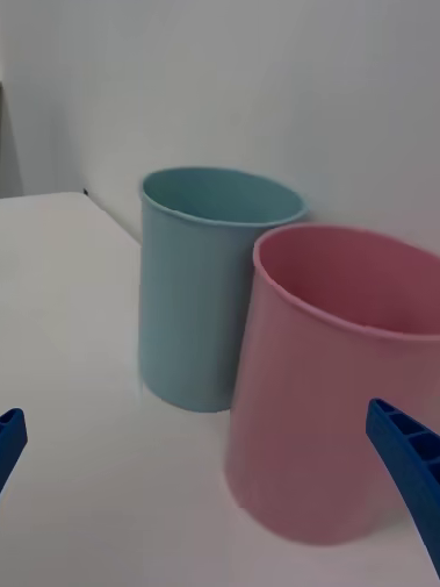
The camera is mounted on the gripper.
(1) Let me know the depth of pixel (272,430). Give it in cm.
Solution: 34.6
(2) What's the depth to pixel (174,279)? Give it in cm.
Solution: 41.4
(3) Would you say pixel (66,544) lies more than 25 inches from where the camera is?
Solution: no
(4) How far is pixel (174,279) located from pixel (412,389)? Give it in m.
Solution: 0.215
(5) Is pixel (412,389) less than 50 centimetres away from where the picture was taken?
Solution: yes
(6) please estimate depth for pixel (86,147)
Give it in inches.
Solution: 37.2
